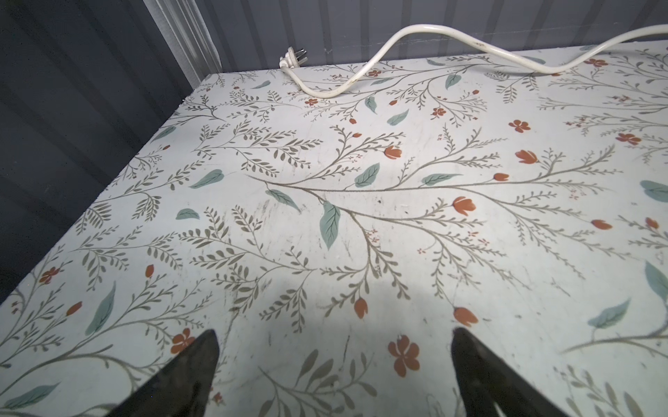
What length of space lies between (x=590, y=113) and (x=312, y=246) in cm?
27.1

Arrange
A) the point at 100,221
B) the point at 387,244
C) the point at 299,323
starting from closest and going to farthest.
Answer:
1. the point at 299,323
2. the point at 387,244
3. the point at 100,221

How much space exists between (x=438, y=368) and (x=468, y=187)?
12.1cm

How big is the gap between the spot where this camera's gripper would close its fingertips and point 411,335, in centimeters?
5.6

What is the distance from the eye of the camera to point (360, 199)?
0.186 m

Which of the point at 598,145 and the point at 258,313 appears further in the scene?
the point at 598,145

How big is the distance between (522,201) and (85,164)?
41.3 cm

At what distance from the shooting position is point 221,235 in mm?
183

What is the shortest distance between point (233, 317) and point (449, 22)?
0.411 m

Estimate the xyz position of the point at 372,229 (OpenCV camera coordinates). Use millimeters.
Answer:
(27, 14, 169)

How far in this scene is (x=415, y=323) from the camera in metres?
0.131

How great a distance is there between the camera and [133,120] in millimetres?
302

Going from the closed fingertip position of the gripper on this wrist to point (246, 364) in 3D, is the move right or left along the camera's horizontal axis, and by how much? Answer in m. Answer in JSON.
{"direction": "left", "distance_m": 0.048}

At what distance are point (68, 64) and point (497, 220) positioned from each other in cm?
41.5

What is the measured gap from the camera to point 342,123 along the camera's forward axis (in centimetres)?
24.9

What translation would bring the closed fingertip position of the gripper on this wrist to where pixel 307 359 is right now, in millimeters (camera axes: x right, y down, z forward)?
(-14, 26, 33)

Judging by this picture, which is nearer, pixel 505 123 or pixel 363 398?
pixel 363 398

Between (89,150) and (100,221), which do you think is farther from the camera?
(89,150)

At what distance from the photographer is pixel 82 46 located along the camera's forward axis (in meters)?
0.248

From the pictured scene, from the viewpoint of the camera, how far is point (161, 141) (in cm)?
27.3

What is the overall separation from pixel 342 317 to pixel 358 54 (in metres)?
0.366

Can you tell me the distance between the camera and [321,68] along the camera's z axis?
330 mm

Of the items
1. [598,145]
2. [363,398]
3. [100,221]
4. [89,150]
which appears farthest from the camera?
[89,150]

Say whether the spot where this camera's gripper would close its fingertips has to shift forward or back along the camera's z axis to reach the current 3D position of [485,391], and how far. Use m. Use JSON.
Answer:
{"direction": "back", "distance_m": 0.019}

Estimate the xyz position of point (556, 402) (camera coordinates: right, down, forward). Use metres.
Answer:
(0.100, 0.082, 0.105)

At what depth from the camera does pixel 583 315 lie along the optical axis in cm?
12.3

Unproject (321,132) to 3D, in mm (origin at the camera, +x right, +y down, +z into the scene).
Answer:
(-14, -73, 244)
